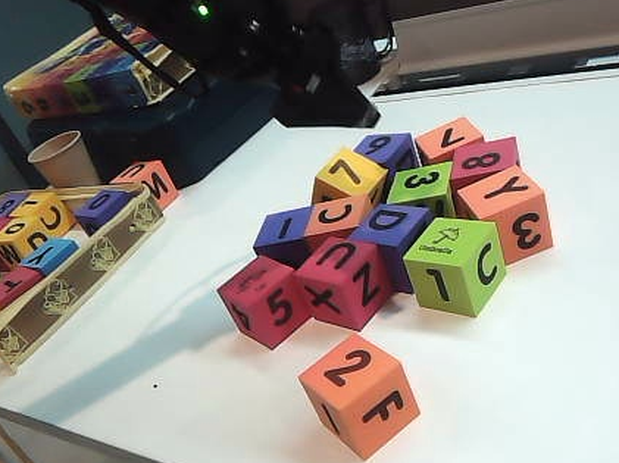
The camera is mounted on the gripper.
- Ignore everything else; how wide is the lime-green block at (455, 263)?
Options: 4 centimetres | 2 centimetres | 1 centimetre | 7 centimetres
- 7 centimetres
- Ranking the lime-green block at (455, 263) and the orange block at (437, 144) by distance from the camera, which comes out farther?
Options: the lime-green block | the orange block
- the orange block
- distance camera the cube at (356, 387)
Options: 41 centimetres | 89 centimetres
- 41 centimetres
